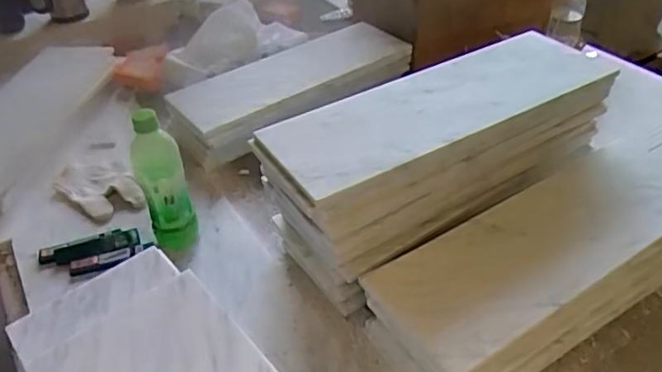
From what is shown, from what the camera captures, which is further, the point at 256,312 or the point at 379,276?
the point at 256,312

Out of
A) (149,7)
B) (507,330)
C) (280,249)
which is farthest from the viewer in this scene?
(149,7)

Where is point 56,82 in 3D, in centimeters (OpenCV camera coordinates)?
(-59.9, -22.5, 121.6)

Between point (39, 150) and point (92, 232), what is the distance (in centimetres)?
37.8

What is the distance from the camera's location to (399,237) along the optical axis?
0.668m

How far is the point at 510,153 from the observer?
2.342 ft

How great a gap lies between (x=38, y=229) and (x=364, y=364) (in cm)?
53.5

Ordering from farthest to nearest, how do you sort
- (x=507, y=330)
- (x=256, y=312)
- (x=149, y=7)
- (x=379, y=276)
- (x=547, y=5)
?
(x=149, y=7) > (x=547, y=5) > (x=256, y=312) > (x=379, y=276) > (x=507, y=330)

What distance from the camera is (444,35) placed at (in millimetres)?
1162

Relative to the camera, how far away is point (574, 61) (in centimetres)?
73.9

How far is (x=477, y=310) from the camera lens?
0.587m

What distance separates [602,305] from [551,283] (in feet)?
0.221

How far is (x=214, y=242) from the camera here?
2.620ft

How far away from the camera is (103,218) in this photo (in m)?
0.864

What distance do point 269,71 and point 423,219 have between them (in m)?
0.588

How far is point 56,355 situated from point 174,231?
323 millimetres

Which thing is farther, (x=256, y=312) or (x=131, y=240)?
(x=131, y=240)

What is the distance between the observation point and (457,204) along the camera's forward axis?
0.700 m

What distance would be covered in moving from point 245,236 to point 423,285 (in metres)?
0.299

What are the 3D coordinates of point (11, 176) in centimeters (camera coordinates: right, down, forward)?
(-57.9, -1.6, 101.1)

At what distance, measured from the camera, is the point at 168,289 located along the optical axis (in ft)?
1.658

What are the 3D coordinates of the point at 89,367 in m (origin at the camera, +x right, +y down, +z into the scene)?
(-0.192, 0.144, 0.445)

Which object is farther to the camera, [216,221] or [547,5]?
[547,5]
